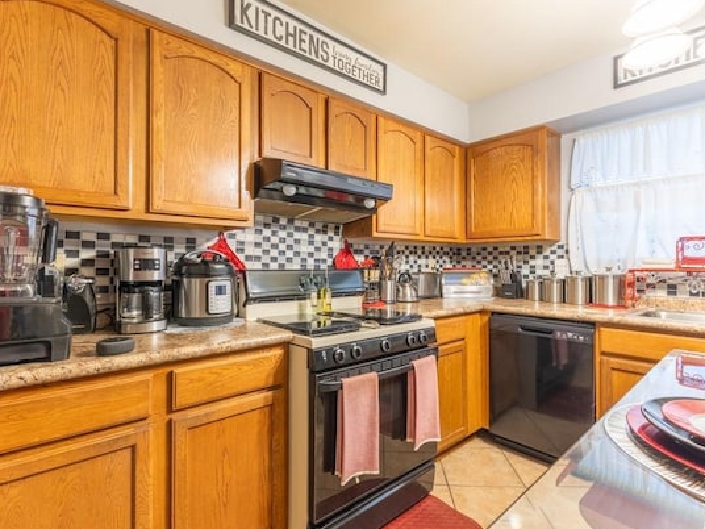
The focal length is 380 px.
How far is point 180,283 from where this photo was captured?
1.58 metres

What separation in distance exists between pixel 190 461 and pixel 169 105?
4.41 feet

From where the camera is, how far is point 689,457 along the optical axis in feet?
1.61

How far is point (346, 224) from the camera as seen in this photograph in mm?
2484

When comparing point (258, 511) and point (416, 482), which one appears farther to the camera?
point (416, 482)

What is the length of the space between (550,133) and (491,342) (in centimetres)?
152

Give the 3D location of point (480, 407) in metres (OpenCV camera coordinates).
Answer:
(0.82, 0.91, 2.37)

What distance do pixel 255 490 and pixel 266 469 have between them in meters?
0.08

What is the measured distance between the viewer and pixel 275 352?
148 centimetres

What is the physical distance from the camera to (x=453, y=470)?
208 centimetres

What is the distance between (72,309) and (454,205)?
2.35m

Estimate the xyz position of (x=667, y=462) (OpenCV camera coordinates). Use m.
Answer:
(0.42, 0.26, 0.49)

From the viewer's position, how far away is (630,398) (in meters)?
0.73

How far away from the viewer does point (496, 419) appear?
91.1 inches

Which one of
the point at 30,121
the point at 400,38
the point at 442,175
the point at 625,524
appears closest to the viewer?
the point at 625,524

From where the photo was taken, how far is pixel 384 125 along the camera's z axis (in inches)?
92.7

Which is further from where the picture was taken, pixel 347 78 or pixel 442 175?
pixel 442 175

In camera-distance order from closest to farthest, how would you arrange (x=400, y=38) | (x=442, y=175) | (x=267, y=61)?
(x=267, y=61), (x=400, y=38), (x=442, y=175)

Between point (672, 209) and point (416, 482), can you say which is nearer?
point (416, 482)

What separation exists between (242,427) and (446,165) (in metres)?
2.22

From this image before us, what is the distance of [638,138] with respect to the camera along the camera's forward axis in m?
2.32

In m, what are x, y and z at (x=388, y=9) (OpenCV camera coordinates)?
(0.18, -1.28, 1.87)

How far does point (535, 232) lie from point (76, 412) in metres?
2.55
